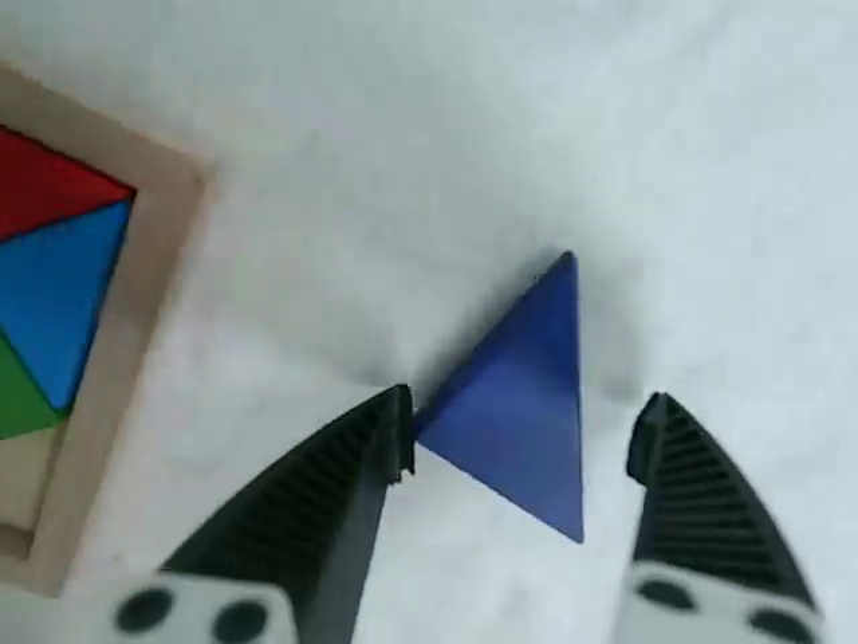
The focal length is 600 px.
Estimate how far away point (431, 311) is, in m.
0.117
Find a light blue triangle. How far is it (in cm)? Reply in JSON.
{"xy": [58, 267], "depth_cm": 10.6}
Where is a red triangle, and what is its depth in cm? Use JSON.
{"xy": [46, 188], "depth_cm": 10.0}
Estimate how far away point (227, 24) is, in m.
0.096
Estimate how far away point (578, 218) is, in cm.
10.7
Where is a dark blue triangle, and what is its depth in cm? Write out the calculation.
Location: (504, 416)
Opposite edges: (431, 400), (577, 397)
Span in pixels = √((577 - 431)² + (400 - 397)²) = 146 px
Physical span ≈ 2.8 cm
Distance from the camera = focal length · physical span / span in pixels = 600 · 2.8 / 146 = 11.5 cm
